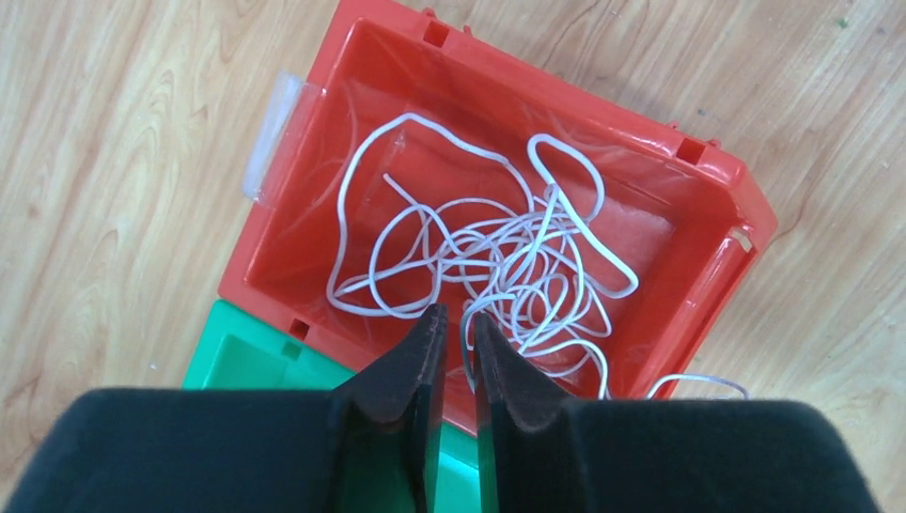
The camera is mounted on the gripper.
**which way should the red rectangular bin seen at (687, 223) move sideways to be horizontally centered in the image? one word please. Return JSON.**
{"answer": "left"}

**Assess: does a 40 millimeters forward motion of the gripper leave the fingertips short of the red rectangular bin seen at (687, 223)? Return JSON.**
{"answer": true}

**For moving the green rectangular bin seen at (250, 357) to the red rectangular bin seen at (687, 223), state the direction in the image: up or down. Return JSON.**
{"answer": "up"}

